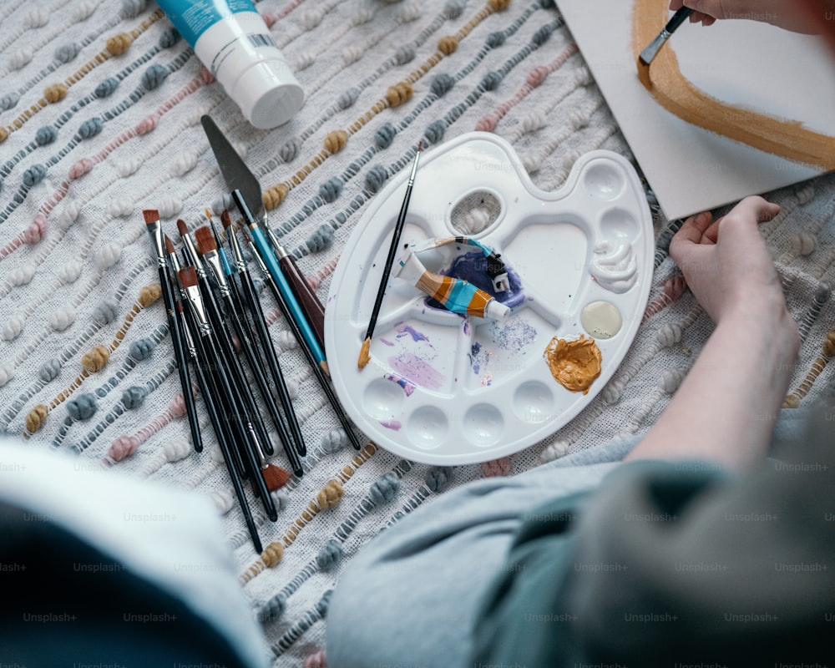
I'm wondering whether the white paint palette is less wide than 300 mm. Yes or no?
yes
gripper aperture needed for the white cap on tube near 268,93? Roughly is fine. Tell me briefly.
Maybe 45 mm.
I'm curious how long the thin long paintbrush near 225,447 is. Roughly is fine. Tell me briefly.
It's about 182 mm long.
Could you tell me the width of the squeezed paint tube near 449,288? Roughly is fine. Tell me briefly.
About 18 mm.
